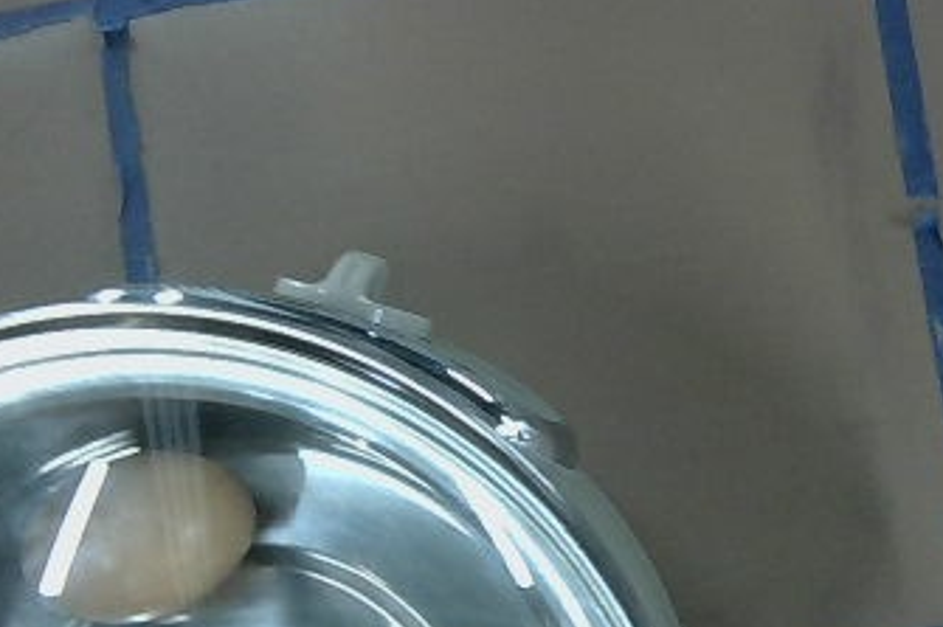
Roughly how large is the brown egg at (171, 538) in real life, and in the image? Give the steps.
Real span ≈ 5.5 cm
Endpoints: (29, 538), (251, 538)
Apparent span = 251 − 29 = 222 px
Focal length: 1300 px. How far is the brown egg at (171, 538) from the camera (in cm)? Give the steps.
Depth = focal length × real span / apparent span = 1300 × 5.5 / 222 = 32.2 cm
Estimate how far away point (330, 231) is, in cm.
40.2
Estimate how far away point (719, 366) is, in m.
0.393
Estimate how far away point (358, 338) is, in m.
0.277
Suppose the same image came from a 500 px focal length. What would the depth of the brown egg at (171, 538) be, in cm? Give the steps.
Depth = focal length × real span / apparent span = 500 × 5.5 / 222 = 12.4 cm
